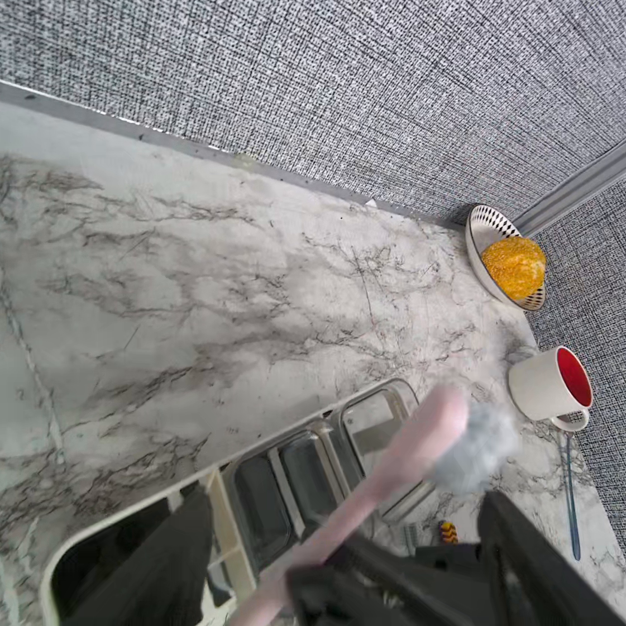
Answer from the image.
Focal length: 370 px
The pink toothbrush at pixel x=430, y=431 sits 1.7 inches from the gripper's fingertips.
